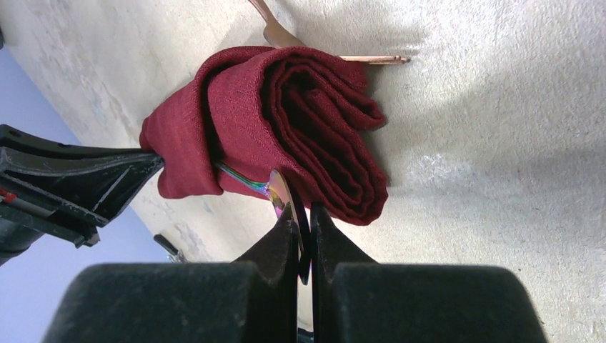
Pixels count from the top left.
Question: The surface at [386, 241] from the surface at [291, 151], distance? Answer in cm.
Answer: Approx. 8.8 cm

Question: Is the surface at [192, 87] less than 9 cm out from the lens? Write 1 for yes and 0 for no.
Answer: 0

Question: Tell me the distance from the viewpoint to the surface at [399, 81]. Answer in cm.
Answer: Approx. 12.7 cm

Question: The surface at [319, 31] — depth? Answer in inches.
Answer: Approx. 5.4 in

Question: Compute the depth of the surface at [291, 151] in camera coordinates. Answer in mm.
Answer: Approx. 139 mm

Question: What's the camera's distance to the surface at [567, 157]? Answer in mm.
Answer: Approx. 105 mm

